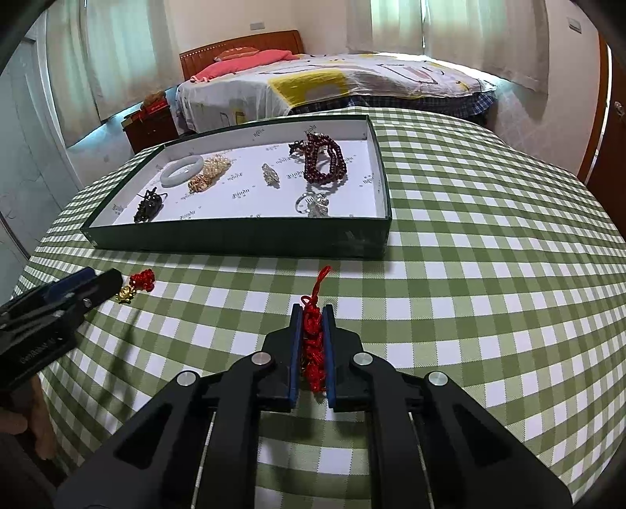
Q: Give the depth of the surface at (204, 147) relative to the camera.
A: 32.3 centimeters
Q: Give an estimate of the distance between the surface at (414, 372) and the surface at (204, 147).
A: 38.2 centimeters
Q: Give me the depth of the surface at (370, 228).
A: 13.7 centimeters
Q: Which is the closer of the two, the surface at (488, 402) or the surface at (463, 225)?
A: the surface at (488, 402)
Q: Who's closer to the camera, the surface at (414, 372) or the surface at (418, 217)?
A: the surface at (414, 372)
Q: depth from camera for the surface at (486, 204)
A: 18.9 centimeters
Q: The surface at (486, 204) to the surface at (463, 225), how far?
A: 5.4 centimeters
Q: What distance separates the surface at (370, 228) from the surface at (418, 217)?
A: 7.2 centimeters
